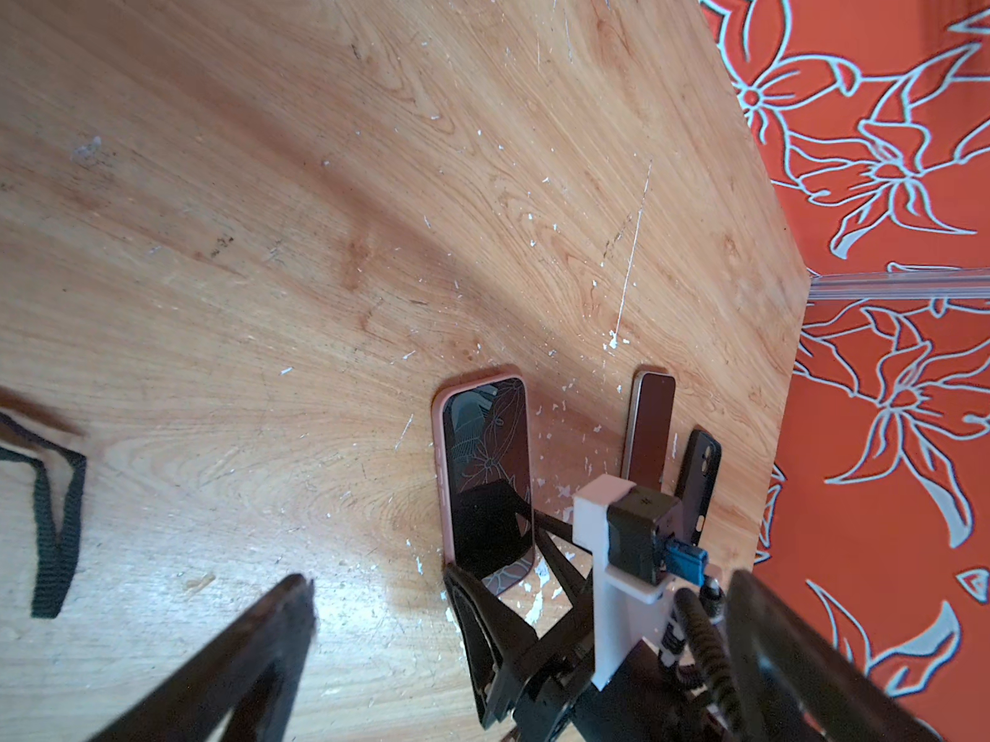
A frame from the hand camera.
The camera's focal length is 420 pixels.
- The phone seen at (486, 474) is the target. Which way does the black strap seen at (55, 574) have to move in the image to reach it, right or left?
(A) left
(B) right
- (B) right
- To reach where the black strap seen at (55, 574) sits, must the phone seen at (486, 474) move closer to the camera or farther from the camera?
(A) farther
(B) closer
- (B) closer
